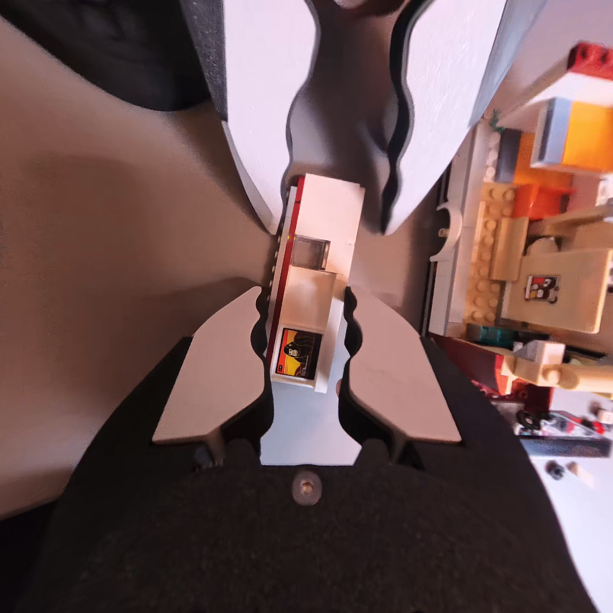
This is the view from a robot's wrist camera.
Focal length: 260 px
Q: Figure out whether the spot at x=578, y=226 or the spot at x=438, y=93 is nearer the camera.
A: Between the spot at x=438, y=93 and the spot at x=578, y=226, the one that comes first in depth is the spot at x=438, y=93.
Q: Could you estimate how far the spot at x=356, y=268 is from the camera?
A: In this image, the depth of the spot at x=356, y=268 is roughly 15.2cm.
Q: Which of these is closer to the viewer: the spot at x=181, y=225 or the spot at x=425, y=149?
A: Depth-wise, of the spot at x=181, y=225 and the spot at x=425, y=149, the nearer is the spot at x=425, y=149.
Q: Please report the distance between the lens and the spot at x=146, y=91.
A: The z-distance from the camera to the spot at x=146, y=91 is 12.3cm.
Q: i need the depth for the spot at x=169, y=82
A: Measured from the camera, the spot at x=169, y=82 is 12.1cm away.
